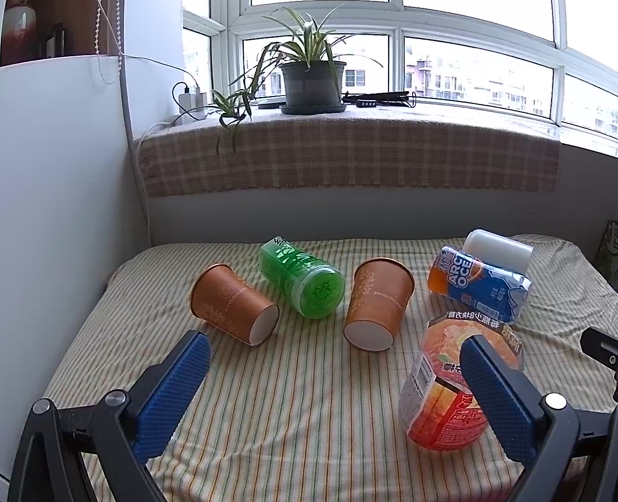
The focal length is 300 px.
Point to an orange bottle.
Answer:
[449, 396]

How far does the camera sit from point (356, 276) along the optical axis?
0.337 meters

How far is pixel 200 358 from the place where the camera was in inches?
3.78

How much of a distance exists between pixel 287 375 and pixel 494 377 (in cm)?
23.4

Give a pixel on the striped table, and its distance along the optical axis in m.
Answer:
(281, 431), 0.225 m

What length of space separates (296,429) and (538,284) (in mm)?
386

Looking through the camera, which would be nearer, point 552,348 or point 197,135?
point 552,348

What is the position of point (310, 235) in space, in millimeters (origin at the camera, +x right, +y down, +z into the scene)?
(3, -32, 609)

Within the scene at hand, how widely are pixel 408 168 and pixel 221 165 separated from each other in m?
0.356

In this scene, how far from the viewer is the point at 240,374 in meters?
0.284

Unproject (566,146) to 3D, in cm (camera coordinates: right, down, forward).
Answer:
(56.9, -23.7, 46.5)

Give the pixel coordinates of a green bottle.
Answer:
(304, 278)

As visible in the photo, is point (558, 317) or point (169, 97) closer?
point (558, 317)

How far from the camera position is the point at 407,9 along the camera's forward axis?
0.913 meters

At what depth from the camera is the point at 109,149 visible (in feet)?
1.549

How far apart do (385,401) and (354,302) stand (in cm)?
10.2

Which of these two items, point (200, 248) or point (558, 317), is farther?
point (200, 248)

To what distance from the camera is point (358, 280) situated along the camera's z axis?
0.326 metres

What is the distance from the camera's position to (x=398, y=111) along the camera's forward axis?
624 mm

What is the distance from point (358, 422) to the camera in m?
0.229
